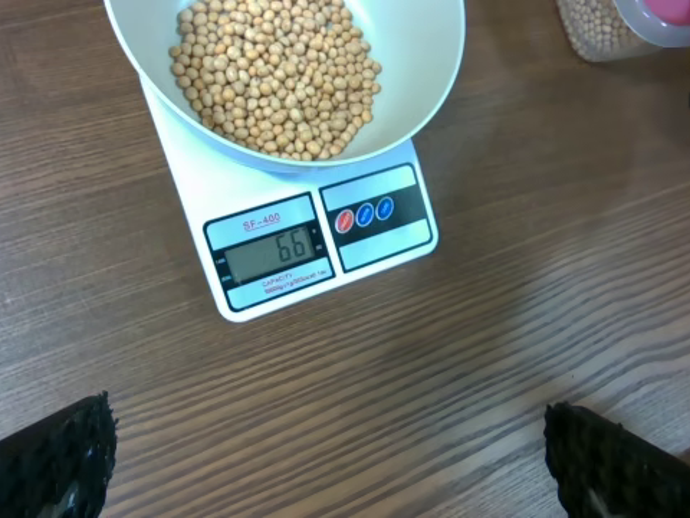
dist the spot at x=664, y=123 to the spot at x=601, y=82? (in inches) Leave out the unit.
2.9
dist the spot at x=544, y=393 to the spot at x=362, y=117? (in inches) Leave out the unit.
9.4
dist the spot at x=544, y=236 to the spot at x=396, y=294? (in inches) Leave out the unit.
5.2
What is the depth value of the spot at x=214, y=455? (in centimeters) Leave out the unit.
27.7
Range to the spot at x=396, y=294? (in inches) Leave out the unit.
12.6
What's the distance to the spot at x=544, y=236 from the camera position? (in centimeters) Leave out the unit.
36.0
